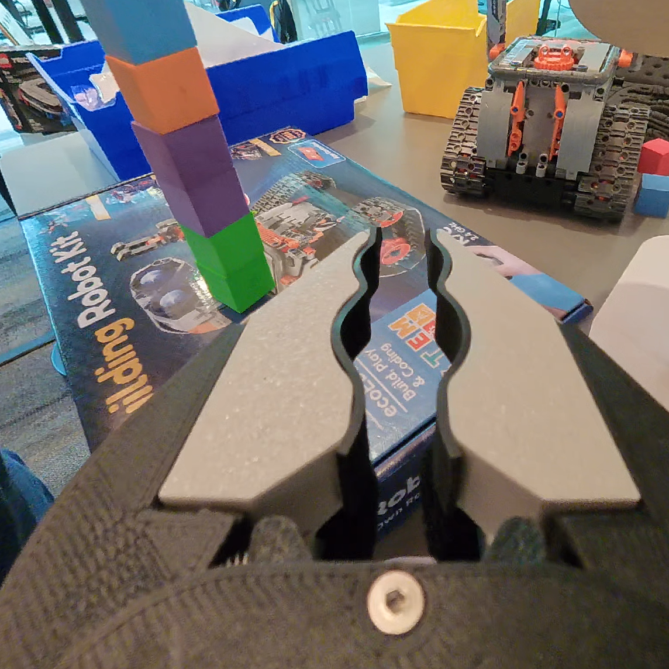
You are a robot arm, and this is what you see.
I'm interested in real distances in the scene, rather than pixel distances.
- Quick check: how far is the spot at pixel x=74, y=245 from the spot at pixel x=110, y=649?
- 32.0 cm.
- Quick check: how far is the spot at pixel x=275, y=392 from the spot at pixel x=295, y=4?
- 478.6 cm.
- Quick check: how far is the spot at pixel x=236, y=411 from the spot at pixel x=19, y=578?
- 3.0 cm.
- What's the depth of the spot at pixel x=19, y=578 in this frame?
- 6.5 cm.
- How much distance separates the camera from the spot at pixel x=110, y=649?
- 5.4 cm.
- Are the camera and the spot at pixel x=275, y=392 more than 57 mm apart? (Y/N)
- Y.
